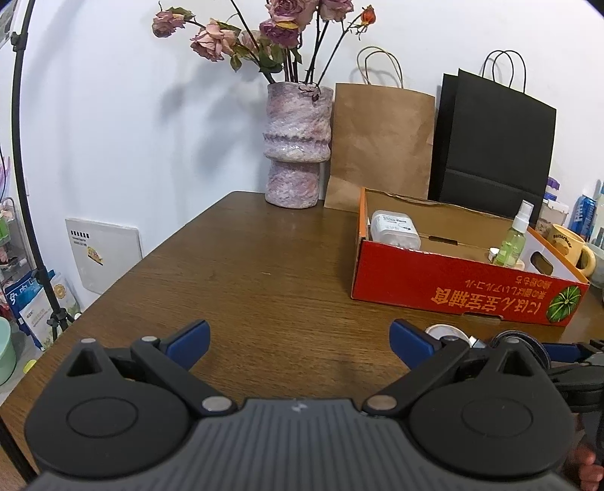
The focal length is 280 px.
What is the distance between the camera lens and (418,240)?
0.37 metres

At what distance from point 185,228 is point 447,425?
0.45 metres

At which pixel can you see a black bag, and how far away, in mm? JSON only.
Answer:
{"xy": [490, 140], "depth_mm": 410}

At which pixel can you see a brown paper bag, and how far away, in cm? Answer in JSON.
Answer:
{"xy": [381, 144], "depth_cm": 50.1}

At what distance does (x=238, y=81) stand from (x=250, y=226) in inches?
14.42

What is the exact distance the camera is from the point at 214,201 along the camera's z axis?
68.7 centimetres

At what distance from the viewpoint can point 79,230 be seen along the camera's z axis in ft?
2.68

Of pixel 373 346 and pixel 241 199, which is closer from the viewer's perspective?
pixel 373 346

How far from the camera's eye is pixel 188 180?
67.4 centimetres

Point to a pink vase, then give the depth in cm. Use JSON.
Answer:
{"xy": [296, 151], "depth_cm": 47.6}

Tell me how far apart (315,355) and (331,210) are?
0.38m

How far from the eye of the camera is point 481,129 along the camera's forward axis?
0.41m

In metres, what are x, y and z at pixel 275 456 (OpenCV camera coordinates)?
(-0.005, 0.038, 0.043)

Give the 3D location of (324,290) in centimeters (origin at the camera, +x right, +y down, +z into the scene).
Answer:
(2.6, 4.2, 30.8)

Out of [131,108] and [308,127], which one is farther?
[131,108]

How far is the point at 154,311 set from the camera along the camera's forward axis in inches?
9.76

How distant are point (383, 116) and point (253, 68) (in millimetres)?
310

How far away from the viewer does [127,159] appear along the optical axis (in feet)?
2.21

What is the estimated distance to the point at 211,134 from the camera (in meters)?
0.61

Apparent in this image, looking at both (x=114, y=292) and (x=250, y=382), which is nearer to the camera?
(x=250, y=382)
